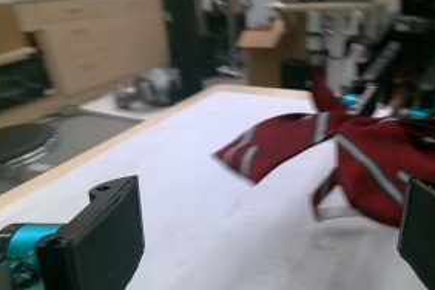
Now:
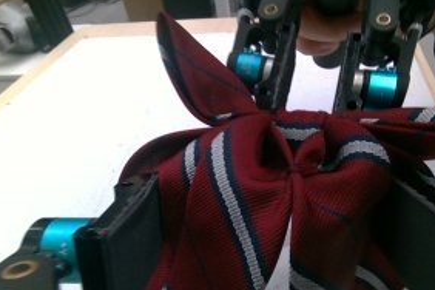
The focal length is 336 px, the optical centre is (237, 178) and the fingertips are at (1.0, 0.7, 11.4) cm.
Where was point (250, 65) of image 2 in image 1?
[349, 99]
